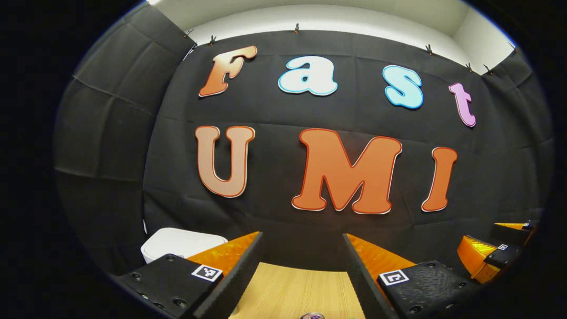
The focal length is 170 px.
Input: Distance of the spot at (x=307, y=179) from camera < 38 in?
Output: Yes
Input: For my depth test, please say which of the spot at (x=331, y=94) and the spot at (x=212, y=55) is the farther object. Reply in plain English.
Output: The spot at (x=212, y=55), by depth.
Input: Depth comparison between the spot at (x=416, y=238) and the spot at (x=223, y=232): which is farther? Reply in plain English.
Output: That's the spot at (x=223, y=232).
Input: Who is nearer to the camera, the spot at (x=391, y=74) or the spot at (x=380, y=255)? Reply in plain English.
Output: Looks like the spot at (x=380, y=255).
